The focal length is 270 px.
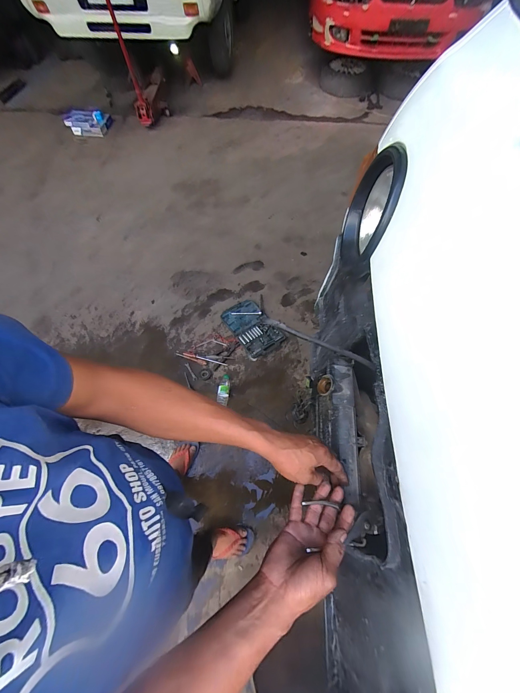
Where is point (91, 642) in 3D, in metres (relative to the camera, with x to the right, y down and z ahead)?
(-0.125, 0.220, 0.201)

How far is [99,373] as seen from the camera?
0.328 metres

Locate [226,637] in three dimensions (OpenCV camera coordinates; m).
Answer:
(-0.037, 0.327, 0.304)

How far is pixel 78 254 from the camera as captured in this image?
179.5 cm

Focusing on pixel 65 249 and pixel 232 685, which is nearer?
pixel 232 685

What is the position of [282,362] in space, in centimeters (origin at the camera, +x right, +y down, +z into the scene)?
(12.5, 8.9, 152.3)

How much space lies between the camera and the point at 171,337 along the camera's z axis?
1566 millimetres

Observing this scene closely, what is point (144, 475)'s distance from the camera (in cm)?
35.6

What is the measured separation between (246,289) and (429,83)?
1334 millimetres

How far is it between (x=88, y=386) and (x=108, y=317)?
1.465 m

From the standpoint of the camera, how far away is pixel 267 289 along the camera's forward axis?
173.8 cm

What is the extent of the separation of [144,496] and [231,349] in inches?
47.90

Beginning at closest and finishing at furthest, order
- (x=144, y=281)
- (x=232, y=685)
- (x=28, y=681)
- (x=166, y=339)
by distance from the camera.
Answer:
(x=28, y=681), (x=232, y=685), (x=166, y=339), (x=144, y=281)

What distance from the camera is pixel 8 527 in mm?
186

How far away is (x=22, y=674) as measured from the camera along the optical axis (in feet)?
0.508

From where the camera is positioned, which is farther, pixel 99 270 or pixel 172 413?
pixel 99 270

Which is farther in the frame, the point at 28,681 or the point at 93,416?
the point at 93,416

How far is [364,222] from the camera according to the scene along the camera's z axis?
0.580m

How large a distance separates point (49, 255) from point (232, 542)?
6.494 feet

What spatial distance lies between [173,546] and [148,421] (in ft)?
0.597

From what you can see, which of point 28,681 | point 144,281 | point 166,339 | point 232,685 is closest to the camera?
point 28,681

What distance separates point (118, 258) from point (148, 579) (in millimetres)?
1917

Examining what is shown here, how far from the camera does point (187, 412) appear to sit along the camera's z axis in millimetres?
376
